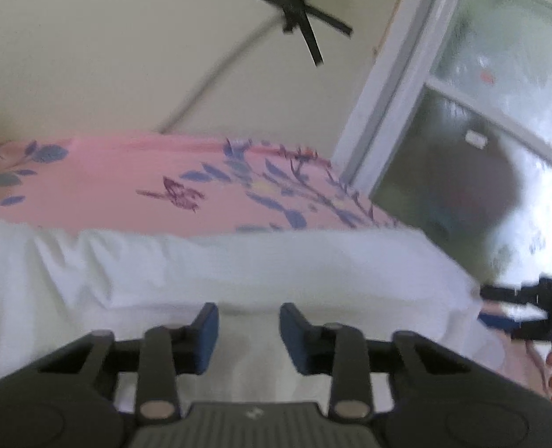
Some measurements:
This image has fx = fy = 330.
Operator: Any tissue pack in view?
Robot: no
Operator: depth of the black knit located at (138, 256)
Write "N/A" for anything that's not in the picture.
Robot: N/A
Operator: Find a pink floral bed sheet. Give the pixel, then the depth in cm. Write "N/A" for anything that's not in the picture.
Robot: (105, 183), 30.6 cm
